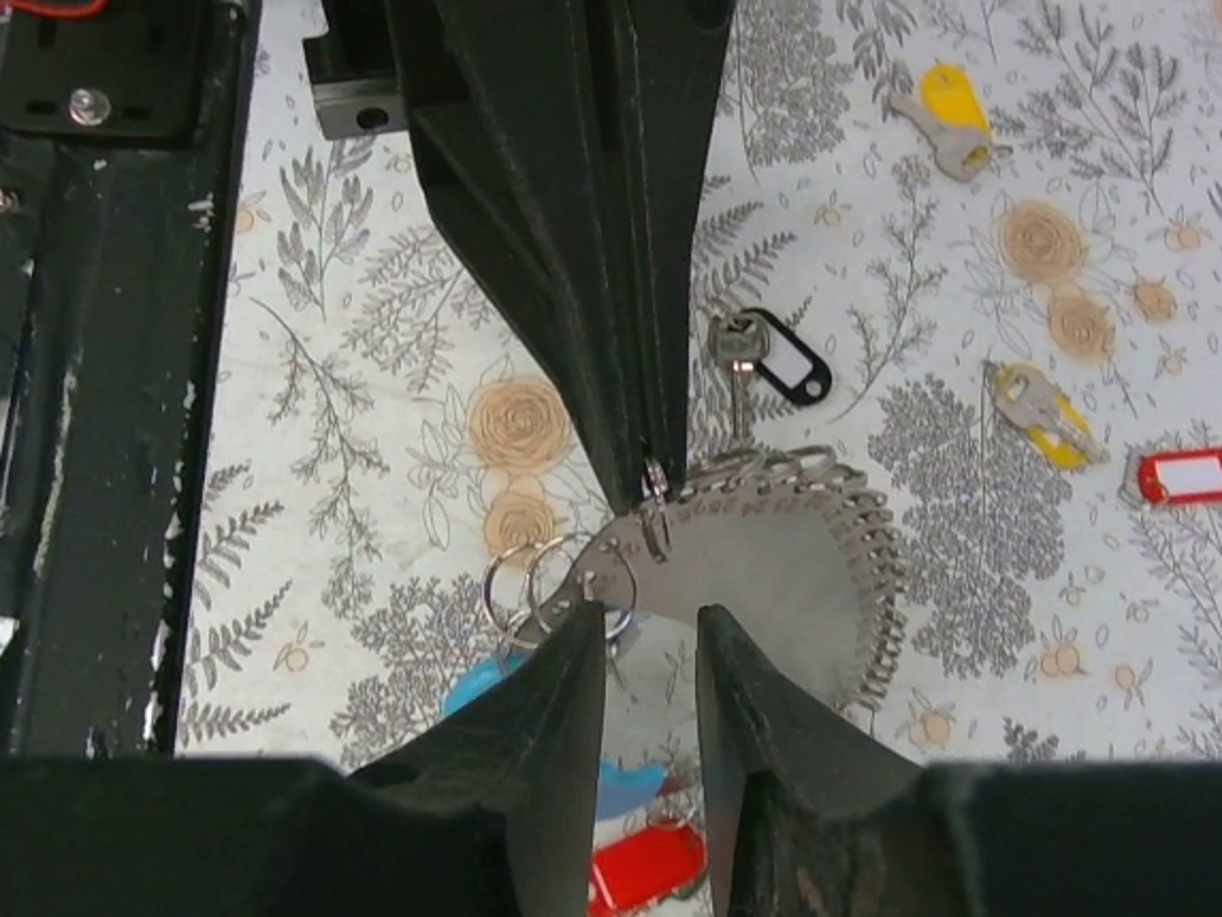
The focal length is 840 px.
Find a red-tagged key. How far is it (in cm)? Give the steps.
Position in the image: (634, 873)
Opposite edges: (627, 838), (656, 900)
Apparent span = √((656 - 627)² + (900 - 838)²) = 68 px
Actual span ≈ 2.2 cm
Depth = focal length · actual span / apparent span = 840 · 2.2 / 68 = 27.2 cm
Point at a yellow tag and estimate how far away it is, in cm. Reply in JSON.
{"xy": [947, 90], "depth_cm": 36.9}
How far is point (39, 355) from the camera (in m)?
0.304
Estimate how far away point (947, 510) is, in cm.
32.7
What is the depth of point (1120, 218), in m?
0.366
